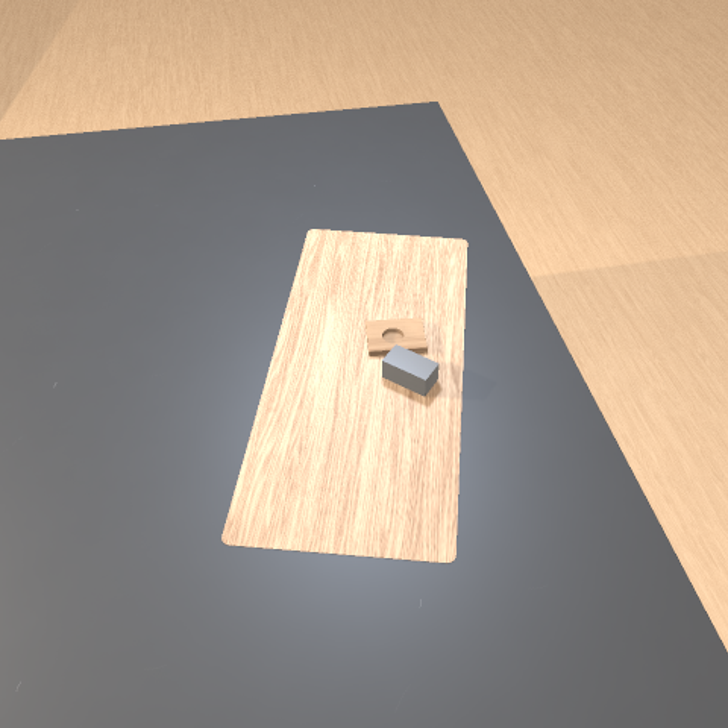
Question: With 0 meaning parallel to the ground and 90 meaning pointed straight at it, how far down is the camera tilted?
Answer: 46°

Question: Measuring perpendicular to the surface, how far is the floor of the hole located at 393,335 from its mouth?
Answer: 0.007 m

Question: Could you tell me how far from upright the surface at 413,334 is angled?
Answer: 90°

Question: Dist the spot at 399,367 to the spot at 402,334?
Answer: 0.086 m

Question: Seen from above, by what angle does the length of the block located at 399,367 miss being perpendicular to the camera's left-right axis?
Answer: 56°

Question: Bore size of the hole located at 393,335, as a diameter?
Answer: 0.028 m

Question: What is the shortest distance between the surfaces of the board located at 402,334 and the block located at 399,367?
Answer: 0.011 m

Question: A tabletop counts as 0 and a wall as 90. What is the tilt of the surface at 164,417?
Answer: 0°

